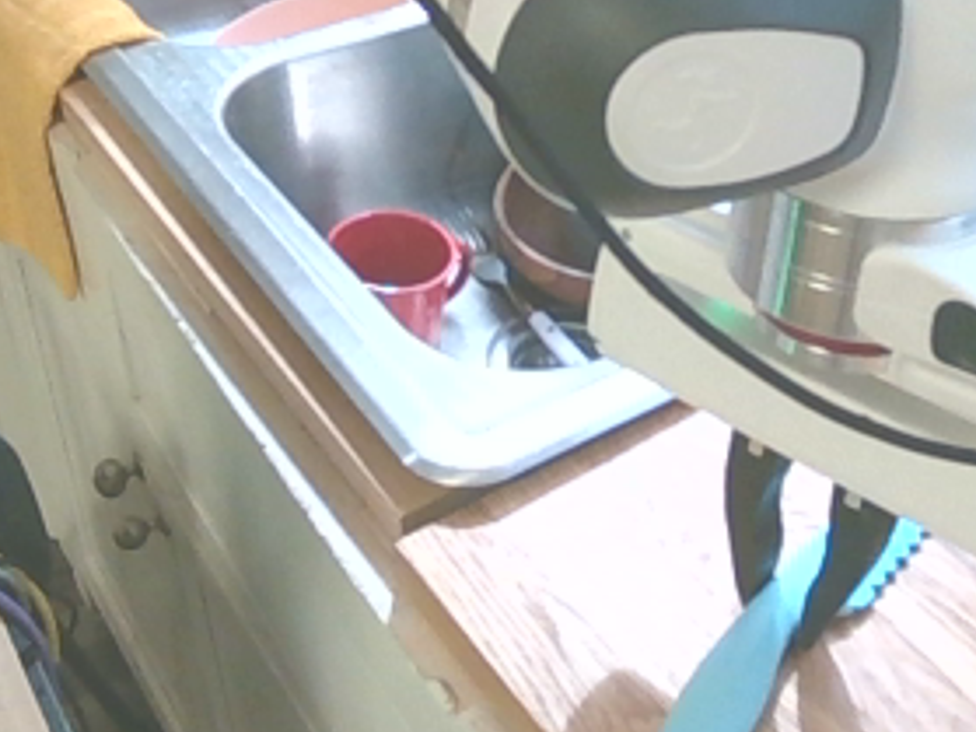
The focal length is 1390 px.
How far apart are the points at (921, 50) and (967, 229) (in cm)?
6.6
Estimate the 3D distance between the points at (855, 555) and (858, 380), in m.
0.079
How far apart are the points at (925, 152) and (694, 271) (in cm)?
11.7
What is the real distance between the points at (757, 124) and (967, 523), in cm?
17.9
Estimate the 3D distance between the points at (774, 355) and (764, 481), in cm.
6.4
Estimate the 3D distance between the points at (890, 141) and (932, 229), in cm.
3.3
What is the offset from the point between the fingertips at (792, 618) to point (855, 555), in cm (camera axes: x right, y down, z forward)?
1.2, -3.8, -5.3
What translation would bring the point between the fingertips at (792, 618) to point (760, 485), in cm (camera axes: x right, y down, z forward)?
-1.9, -6.0, -3.3
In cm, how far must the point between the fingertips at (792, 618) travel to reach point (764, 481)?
7.3
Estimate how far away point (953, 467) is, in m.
0.451
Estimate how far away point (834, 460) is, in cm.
48.6
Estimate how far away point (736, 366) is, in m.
0.501
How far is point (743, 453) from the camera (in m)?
0.527
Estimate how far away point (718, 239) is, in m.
0.487
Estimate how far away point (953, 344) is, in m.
0.414
